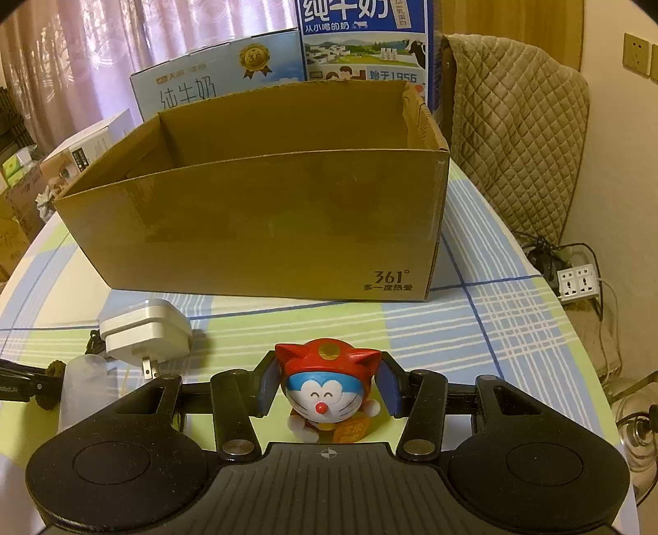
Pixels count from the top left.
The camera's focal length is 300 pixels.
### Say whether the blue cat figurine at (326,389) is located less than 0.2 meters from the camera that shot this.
yes

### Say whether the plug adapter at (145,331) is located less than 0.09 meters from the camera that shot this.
no

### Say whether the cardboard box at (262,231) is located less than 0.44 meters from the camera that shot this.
yes

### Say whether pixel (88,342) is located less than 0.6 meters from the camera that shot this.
yes

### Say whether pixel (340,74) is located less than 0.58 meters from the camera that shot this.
yes

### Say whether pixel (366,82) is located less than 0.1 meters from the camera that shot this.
no

